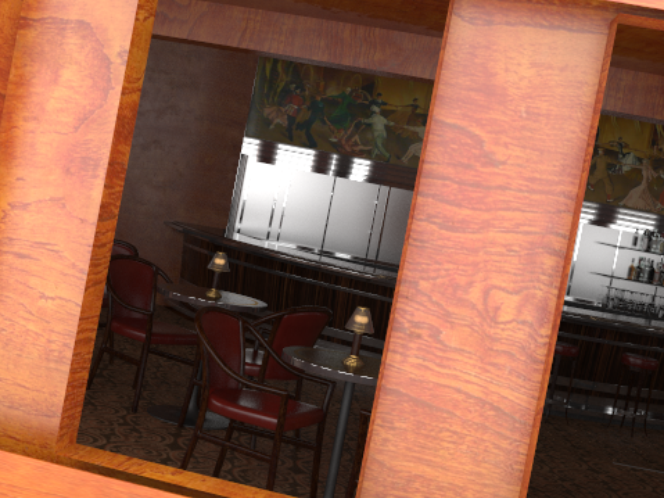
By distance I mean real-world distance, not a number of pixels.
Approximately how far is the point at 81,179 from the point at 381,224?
39.5 ft

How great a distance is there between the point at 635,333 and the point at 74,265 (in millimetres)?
9951

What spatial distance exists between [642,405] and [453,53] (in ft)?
33.7

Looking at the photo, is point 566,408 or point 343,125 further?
point 343,125

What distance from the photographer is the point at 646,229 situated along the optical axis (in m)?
15.4

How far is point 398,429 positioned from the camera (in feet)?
11.2

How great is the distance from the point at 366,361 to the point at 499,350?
2271 millimetres

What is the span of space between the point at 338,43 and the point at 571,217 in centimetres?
277

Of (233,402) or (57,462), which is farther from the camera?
(233,402)

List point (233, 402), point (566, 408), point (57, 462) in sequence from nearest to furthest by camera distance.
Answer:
point (57, 462)
point (233, 402)
point (566, 408)

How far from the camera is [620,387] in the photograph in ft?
40.1

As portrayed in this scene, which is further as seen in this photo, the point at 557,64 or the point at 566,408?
the point at 566,408

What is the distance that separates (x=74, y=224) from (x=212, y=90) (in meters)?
11.5

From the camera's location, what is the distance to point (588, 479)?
25.0 ft

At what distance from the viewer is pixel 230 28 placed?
5991 mm

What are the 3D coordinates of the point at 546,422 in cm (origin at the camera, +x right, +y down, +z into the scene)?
(204, 165, 1193)

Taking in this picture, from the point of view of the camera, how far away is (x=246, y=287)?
13.5 m

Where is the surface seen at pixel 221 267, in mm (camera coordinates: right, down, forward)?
(-633, 102, 6994)

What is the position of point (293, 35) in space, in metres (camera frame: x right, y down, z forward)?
(-0.19, -1.04, 5.92)

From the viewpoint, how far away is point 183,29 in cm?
605

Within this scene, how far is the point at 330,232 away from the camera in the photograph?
15491mm

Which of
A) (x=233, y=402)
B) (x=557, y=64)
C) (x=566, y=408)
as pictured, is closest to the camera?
(x=557, y=64)

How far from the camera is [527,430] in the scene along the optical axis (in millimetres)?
3366
